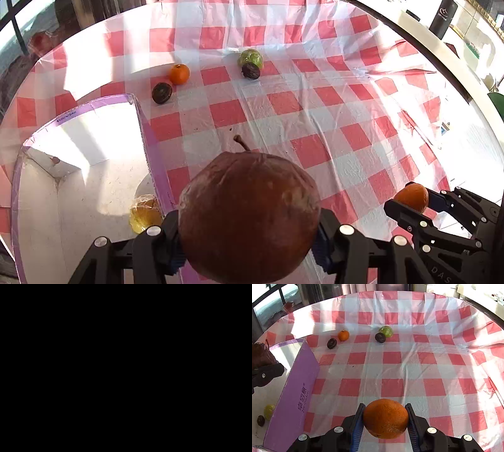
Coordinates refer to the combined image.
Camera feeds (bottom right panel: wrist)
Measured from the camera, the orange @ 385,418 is 8.8 cm away.
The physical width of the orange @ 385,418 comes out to 3.7 cm.
